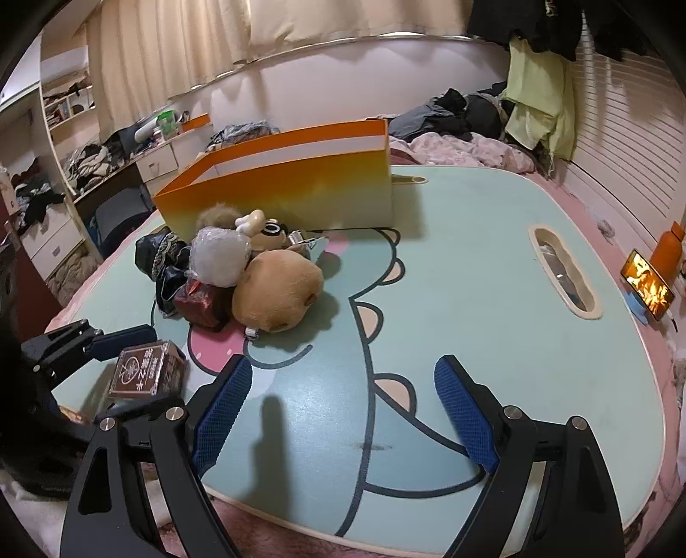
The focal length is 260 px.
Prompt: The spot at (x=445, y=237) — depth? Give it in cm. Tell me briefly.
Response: The camera sees the spot at (x=445, y=237) at a depth of 18.6 cm.

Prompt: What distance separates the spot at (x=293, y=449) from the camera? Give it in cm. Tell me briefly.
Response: From the viewpoint of this photo, the spot at (x=293, y=449) is 9.9 cm away.

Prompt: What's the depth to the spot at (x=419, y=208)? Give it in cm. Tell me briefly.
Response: The spot at (x=419, y=208) has a depth from the camera of 21.9 cm.

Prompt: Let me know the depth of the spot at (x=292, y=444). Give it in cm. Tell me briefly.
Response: The z-distance from the camera to the spot at (x=292, y=444) is 10.1 cm.

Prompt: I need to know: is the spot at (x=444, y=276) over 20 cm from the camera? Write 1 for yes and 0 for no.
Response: 0

